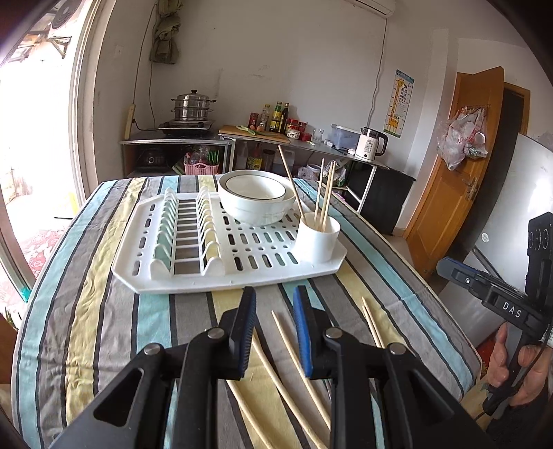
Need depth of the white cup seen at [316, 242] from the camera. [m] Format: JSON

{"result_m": 0.327}

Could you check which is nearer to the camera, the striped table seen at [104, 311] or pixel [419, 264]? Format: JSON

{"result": "striped table seen at [104, 311]"}

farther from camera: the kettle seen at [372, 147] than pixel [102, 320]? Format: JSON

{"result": true}

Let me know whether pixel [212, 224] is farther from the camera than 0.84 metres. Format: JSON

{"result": false}

